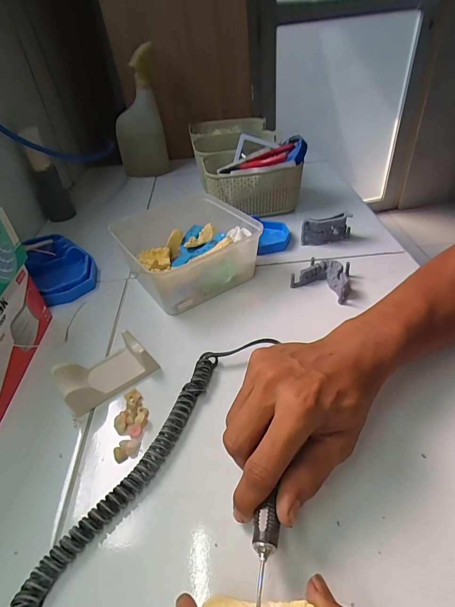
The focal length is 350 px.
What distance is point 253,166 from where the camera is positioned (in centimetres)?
54.0

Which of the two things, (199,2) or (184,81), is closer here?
(199,2)

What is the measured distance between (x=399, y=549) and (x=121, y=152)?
0.78 m

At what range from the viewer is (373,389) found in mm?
265

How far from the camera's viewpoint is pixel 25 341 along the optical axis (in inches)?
14.60

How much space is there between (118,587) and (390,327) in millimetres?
278

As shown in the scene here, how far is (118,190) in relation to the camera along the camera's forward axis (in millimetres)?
789

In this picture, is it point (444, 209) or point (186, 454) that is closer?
point (186, 454)

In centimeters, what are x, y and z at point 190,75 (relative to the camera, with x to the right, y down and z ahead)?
(-7.8, -48.4, 73.8)

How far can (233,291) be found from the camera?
1.496ft

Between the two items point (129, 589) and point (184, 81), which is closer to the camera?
point (129, 589)

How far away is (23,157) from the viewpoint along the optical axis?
556mm

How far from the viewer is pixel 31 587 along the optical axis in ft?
0.72

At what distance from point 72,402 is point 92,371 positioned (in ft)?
0.16

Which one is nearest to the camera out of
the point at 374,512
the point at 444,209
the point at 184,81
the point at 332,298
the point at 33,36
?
the point at 374,512

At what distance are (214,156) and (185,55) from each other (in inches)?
9.95

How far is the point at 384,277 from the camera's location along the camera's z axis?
1.471ft

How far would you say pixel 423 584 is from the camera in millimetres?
218

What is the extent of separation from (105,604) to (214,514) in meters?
0.09

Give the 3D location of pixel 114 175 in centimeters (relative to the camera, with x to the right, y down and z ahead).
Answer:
(-25.9, -29.4, 79.7)

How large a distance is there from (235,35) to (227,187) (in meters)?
0.29

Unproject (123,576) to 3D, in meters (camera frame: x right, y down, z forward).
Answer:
(-0.072, 0.187, 0.238)

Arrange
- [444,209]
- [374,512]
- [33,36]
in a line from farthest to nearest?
[444,209]
[33,36]
[374,512]
